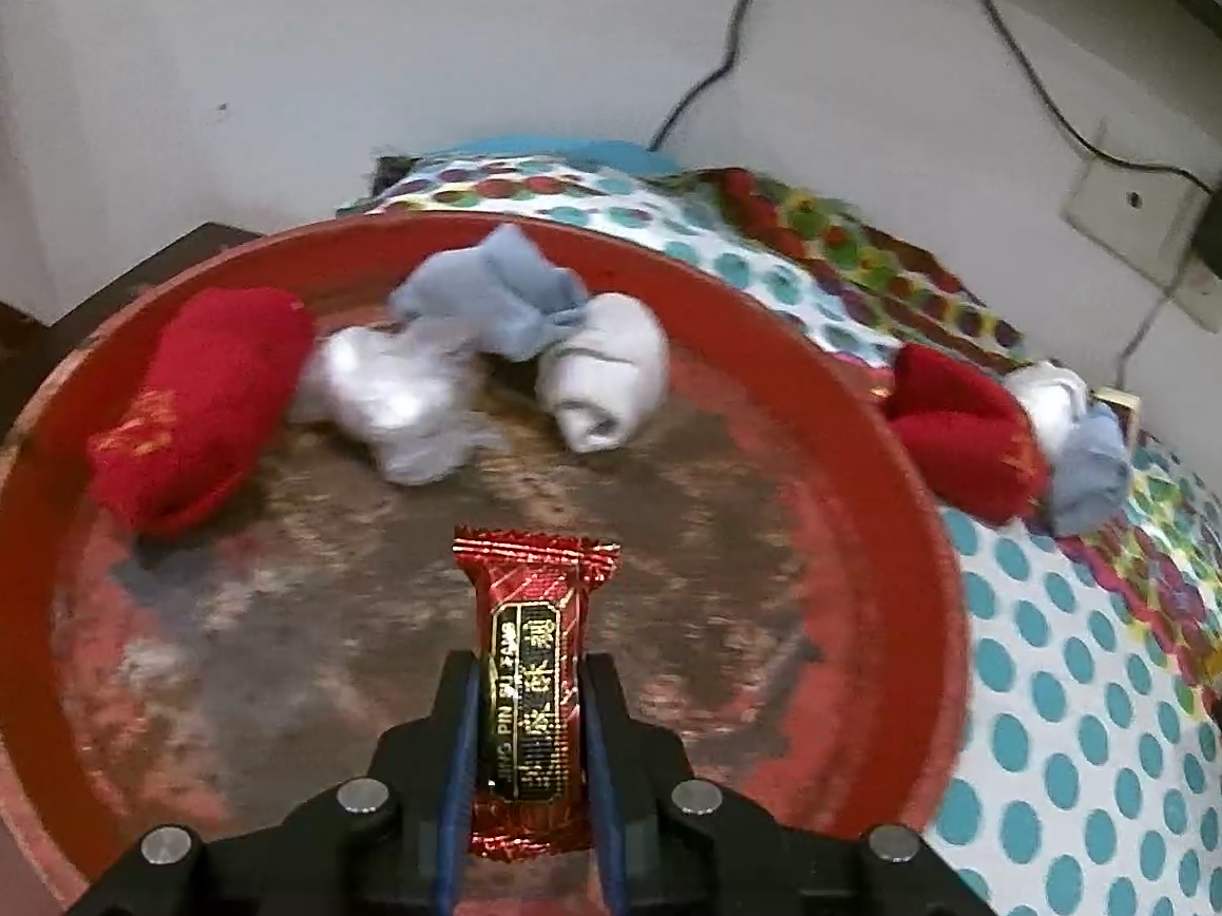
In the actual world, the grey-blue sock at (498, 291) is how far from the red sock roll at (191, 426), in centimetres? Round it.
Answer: 11 cm.
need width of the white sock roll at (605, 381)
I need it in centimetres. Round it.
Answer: 4 cm.
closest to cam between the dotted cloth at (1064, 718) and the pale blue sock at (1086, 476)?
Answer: The dotted cloth.
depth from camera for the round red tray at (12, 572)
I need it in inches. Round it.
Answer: 6 in.
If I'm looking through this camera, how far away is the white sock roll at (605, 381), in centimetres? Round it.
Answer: 23 cm.
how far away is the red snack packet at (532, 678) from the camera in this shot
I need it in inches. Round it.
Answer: 4 in.
